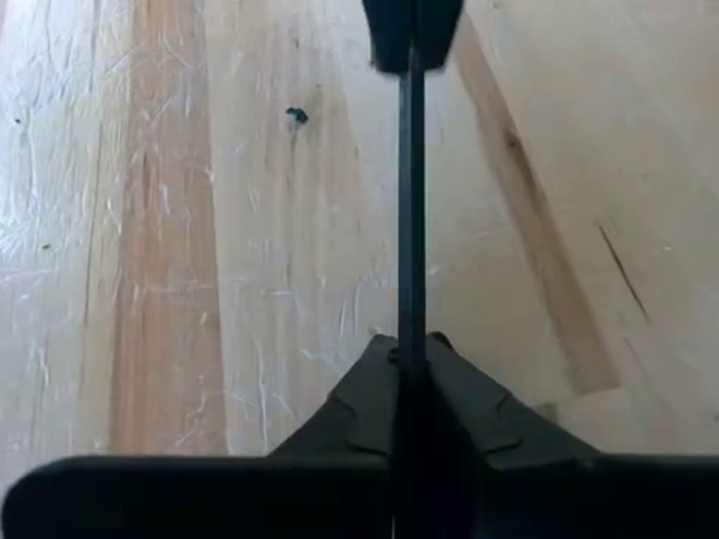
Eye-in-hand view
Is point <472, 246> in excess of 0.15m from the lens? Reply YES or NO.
NO
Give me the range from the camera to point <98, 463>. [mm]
Close to 34mm.
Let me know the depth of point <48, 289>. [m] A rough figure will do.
Point <48, 289> sits about 0.12m away.
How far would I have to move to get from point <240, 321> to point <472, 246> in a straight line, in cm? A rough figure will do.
About 5cm, straight-line.
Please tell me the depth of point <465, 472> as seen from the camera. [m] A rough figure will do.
Around 0.07m.
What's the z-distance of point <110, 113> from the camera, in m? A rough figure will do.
Point <110, 113> sits about 0.15m away.
